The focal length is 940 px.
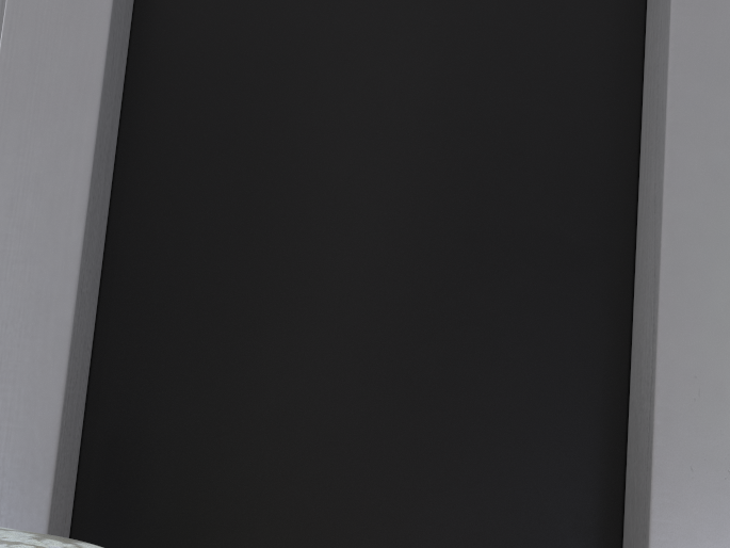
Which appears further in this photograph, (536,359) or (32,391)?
(536,359)

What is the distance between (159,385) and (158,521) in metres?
0.23

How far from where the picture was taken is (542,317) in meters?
1.66

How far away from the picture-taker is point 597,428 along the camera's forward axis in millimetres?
1629

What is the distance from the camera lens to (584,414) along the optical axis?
1632 mm

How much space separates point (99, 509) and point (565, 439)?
80cm

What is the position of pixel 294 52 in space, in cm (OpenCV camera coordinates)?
(-13, -40, 173)

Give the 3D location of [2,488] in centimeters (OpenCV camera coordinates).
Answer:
(-57, 34, 145)

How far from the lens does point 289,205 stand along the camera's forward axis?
1681 millimetres

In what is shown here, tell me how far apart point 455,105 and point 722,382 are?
0.66 meters

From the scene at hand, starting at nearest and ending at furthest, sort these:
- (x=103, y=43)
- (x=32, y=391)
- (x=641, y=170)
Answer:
(x=32, y=391)
(x=103, y=43)
(x=641, y=170)

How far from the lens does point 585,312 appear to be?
166cm

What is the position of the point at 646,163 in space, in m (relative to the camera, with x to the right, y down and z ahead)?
(0.49, -0.19, 1.67)

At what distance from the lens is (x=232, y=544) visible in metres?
1.58

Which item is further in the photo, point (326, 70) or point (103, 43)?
point (326, 70)

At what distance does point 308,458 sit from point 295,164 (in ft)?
1.71

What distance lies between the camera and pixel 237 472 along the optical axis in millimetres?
1597

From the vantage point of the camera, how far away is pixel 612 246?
169 centimetres

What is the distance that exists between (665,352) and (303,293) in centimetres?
61

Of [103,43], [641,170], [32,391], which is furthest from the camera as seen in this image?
[641,170]

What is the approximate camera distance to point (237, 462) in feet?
5.25

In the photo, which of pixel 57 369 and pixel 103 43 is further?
pixel 103 43

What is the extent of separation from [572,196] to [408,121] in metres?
0.32
